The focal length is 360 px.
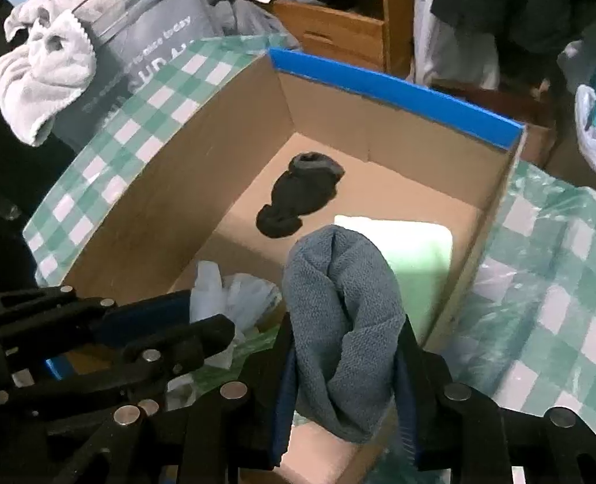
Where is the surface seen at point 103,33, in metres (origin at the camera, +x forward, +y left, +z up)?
(0.405, 0.302, 0.304)

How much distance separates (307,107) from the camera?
1.050 feet

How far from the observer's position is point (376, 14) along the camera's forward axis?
0.682m

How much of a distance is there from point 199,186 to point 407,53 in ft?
2.256

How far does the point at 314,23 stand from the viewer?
0.768 metres

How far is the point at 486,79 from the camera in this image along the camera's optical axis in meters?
0.650

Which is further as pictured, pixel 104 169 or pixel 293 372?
pixel 104 169

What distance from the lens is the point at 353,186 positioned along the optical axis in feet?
1.065

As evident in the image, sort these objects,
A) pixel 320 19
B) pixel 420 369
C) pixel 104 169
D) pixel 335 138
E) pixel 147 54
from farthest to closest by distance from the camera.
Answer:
1. pixel 320 19
2. pixel 147 54
3. pixel 104 169
4. pixel 335 138
5. pixel 420 369

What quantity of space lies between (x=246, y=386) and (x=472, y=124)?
0.709ft

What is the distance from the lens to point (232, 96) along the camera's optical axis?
0.279m

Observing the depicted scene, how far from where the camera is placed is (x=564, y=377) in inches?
7.94

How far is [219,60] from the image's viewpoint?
453 millimetres

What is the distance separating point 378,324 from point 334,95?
9.31 inches

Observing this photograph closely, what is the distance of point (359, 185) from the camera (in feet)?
1.063

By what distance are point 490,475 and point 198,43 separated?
0.594 metres

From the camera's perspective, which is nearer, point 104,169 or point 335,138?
point 335,138

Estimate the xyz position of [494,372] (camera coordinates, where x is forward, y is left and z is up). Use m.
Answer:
(0.215, -0.139, -0.096)

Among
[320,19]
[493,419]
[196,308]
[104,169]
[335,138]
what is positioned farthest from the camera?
[320,19]

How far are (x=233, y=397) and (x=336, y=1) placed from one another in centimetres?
96.9

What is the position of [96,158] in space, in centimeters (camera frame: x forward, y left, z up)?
(43.4, 28.8, 11.4)

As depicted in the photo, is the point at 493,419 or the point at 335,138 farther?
the point at 335,138

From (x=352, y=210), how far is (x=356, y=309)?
0.717 ft
